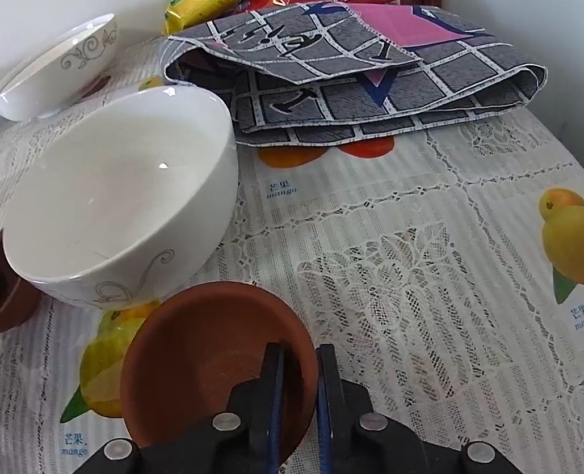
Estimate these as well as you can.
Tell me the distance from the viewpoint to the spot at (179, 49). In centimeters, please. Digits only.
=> 17.7
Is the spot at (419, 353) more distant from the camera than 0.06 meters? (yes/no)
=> Yes
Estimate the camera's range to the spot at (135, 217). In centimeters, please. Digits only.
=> 17.4
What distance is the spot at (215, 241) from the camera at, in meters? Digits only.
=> 0.141
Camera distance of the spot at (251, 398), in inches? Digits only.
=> 3.4
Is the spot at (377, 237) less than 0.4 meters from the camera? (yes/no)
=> Yes
